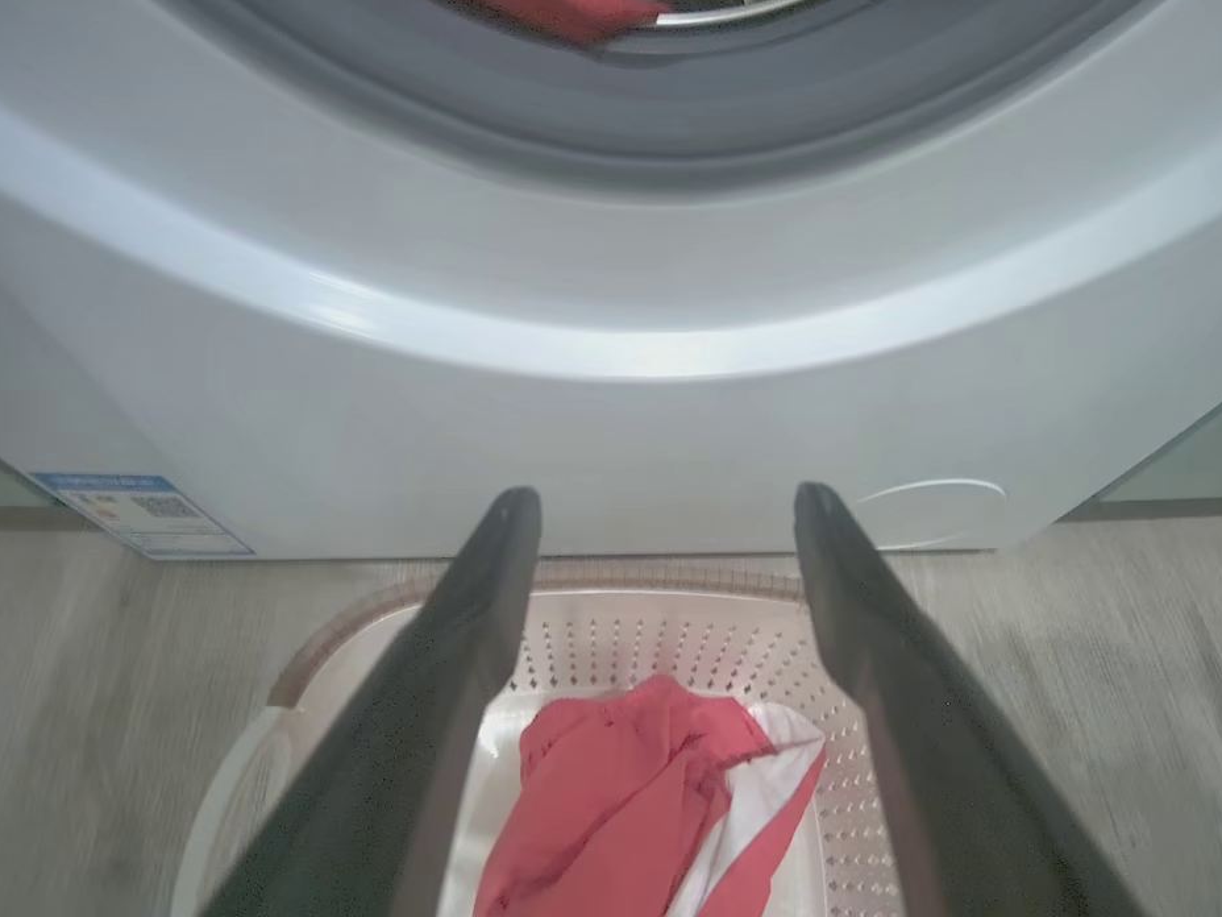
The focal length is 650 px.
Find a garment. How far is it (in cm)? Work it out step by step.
Location: (624, 799)
Endpoints: (518, 795), (814, 795)
Size in the image = 814 - 518 = 296 px
Physical size ≈ 15.8 cm
Depth = focal length · physical size / size in the image = 650 · 15.8 / 296 = 34.7 cm
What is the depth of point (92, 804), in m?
0.385
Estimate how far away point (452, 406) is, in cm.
29.6
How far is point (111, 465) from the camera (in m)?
0.326
